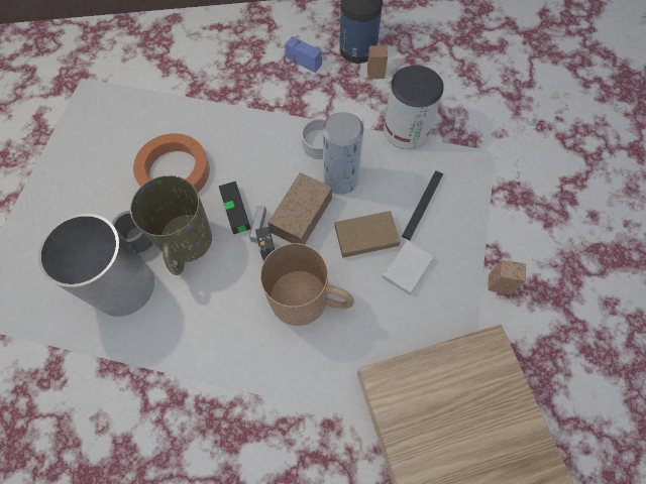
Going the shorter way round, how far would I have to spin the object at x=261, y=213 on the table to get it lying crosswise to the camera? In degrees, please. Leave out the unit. 79
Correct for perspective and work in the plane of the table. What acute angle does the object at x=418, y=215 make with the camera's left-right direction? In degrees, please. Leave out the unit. 62
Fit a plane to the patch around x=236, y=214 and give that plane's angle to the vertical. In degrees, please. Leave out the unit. 90
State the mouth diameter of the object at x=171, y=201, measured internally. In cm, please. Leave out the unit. 8.4
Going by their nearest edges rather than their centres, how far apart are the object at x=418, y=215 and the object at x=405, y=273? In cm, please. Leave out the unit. 0.6
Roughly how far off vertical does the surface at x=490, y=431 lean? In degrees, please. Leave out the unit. 90
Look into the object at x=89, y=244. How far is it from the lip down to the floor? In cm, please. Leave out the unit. 13.3
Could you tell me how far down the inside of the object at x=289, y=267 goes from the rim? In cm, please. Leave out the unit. 9.4
